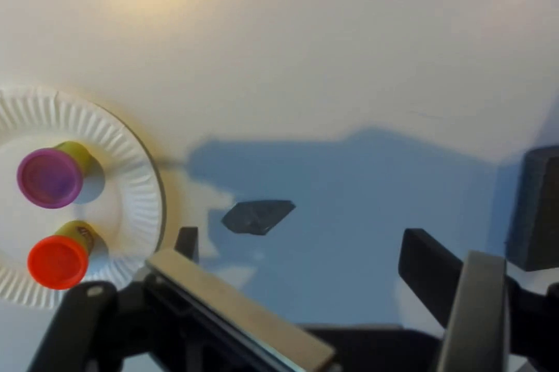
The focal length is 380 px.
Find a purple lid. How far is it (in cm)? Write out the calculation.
Location: (49, 174)
Edge pixels: (24, 158), (75, 198)
Span in pixels = √((75 - 24)² + (198 - 158)²) = 65 px
True span ≈ 4.9 cm
Depth = focal length · true span / span in pixels = 380 · 4.9 / 65 = 28.6 cm
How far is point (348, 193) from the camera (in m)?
0.383
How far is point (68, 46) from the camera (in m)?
0.322
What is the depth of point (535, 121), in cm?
36.2
